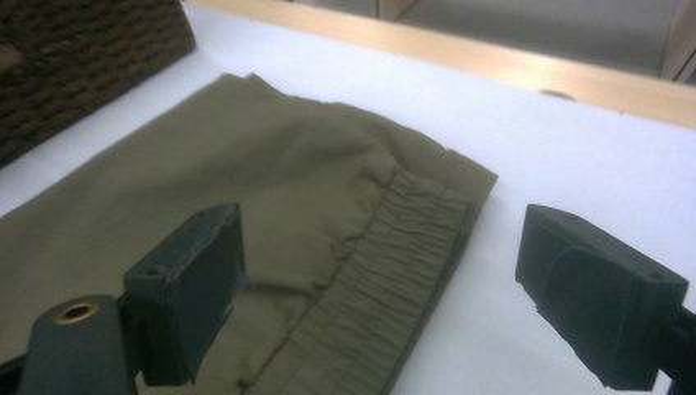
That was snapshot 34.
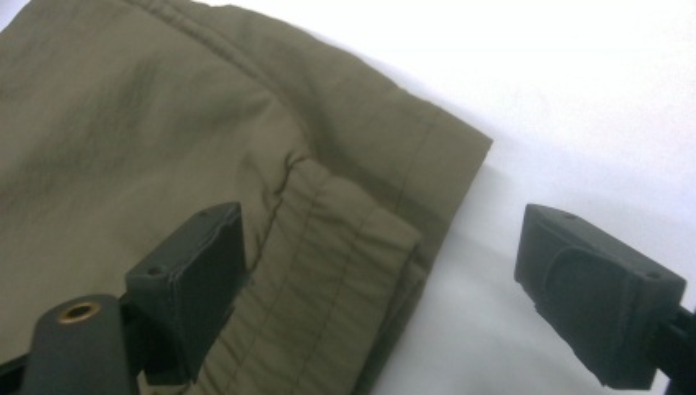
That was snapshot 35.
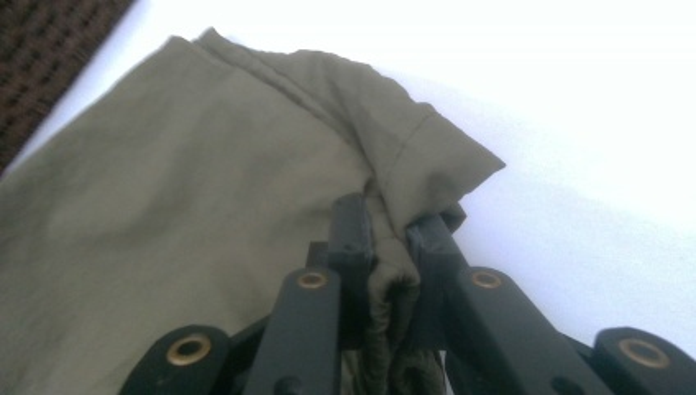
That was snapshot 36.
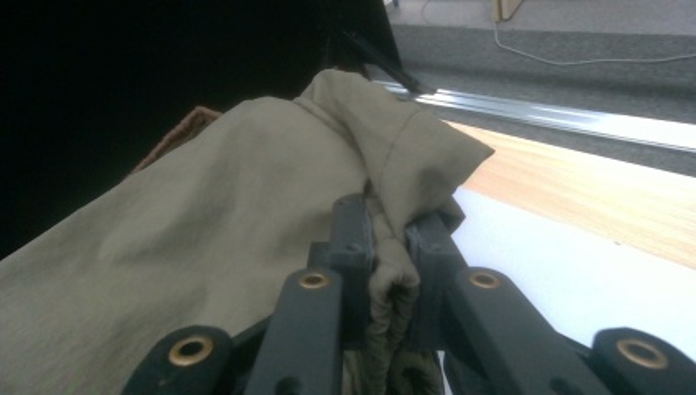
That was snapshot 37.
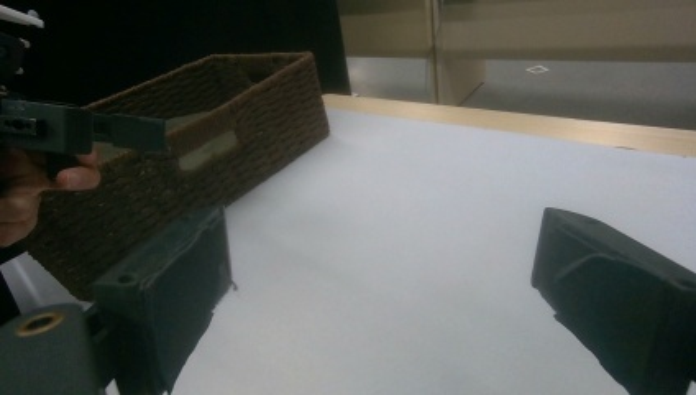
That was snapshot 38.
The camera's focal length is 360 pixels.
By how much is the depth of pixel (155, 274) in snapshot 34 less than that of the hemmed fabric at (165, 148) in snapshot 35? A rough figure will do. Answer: 92 mm.
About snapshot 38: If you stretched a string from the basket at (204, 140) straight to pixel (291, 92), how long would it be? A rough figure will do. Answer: 137 mm.
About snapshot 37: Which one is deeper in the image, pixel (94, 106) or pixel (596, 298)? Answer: Pixel (94, 106).
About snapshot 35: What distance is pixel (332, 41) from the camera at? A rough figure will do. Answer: 173 mm.
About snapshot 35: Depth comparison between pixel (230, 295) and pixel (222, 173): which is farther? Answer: Pixel (222, 173).
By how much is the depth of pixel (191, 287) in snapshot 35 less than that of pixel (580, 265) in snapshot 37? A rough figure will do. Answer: 227 mm.
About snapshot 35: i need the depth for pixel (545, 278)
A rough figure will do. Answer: 83 mm.
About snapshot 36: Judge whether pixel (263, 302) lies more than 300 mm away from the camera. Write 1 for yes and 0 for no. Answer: 0
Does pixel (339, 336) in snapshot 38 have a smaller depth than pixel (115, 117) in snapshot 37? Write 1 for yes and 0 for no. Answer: 1
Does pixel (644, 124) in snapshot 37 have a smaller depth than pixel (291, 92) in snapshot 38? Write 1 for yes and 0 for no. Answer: 0
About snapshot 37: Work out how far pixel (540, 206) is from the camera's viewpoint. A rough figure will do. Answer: 356 mm.
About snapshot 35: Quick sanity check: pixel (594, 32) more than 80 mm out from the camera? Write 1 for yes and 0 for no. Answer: 1
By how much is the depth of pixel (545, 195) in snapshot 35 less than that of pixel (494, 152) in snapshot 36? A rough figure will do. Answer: 31 mm.
